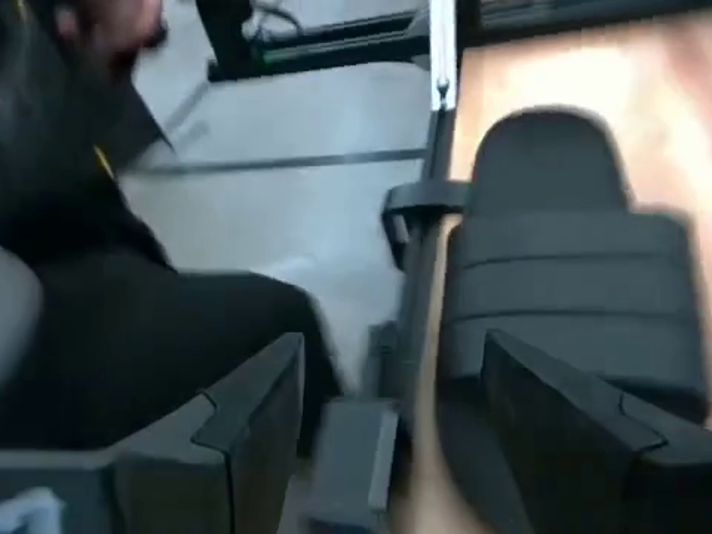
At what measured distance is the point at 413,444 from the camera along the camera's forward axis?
205 millimetres

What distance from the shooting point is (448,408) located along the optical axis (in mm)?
189

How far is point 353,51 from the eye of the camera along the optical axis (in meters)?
0.48

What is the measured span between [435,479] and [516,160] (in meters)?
0.17

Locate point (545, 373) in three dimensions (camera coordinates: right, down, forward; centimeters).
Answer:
(3.2, 1.8, 8.2)

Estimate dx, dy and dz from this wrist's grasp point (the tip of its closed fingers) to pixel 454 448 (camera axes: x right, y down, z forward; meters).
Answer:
(0.029, 0.051, 0.075)

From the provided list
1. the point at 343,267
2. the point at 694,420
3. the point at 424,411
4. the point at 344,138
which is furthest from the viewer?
the point at 344,138

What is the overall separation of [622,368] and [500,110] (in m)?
0.26

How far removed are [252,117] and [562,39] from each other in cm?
192.4

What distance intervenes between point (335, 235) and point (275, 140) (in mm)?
716

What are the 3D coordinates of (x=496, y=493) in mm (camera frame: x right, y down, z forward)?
(50, 82, 173)

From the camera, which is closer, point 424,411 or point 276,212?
point 424,411

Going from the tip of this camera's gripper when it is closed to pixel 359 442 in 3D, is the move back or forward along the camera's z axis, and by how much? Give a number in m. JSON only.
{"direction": "forward", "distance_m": 0.049}

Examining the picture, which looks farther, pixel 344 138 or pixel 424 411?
pixel 344 138

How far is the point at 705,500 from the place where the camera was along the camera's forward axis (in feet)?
0.16

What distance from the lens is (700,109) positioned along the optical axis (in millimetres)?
322

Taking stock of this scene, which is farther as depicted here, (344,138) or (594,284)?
(344,138)

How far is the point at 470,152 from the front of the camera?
342 mm

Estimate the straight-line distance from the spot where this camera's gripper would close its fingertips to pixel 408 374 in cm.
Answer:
12.6

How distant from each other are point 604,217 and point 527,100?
212 millimetres

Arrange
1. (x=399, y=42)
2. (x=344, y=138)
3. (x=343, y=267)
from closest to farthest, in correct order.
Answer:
1. (x=399, y=42)
2. (x=343, y=267)
3. (x=344, y=138)

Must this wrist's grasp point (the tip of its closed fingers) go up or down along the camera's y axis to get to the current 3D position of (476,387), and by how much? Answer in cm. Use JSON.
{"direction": "down", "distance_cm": 2.7}

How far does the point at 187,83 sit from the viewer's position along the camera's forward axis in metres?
2.63

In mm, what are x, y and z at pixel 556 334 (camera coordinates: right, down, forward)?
(73, 24, 174)

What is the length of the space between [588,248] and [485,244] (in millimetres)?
39

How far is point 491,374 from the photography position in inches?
3.94

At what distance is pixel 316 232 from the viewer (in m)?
1.51
